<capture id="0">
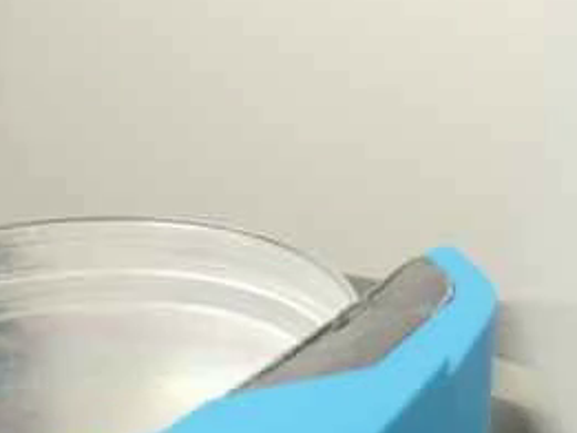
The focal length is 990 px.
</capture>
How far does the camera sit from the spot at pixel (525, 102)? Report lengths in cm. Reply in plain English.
Approximately 98.3 cm.
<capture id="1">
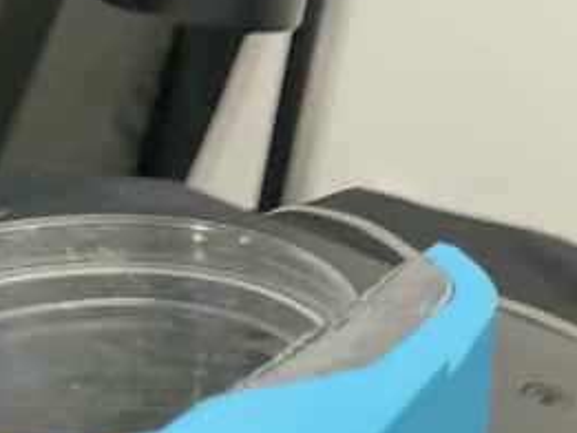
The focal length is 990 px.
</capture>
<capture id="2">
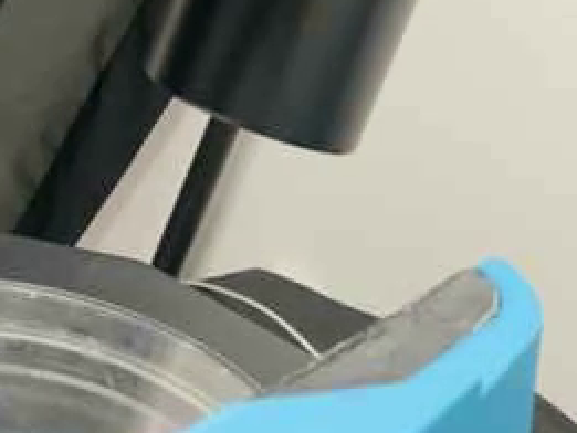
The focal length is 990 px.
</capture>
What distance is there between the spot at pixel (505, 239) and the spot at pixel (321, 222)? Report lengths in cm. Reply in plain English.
My estimate is 17.6 cm.
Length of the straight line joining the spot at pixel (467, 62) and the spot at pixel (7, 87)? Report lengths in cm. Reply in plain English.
My estimate is 41.8 cm.
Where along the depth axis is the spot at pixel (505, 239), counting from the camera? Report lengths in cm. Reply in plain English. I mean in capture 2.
Looks like 86.8 cm.
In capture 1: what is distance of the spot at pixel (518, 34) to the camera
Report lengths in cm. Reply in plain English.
It's 85.0 cm away.
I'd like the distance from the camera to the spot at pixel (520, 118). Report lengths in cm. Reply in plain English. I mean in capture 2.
It's about 84.2 cm away.
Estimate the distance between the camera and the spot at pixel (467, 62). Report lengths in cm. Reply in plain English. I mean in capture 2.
It's 85.1 cm away.
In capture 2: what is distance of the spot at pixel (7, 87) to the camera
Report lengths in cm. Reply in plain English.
Depth: 93.9 cm.
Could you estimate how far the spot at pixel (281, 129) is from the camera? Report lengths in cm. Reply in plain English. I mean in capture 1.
I'd say 96.0 cm.
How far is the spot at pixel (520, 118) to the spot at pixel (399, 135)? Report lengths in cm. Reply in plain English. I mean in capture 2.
They're about 11.3 cm apart.
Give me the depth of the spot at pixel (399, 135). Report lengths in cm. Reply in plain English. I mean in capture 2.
It's 89.1 cm away.
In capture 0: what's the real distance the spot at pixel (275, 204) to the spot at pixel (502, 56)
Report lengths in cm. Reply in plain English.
29.1 cm or so.
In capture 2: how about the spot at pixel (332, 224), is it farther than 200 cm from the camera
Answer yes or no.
No
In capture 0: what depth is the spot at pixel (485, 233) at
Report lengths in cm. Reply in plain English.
Close to 101.3 cm.
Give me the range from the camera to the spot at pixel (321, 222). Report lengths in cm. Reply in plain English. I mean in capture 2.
93.9 cm, roughly.
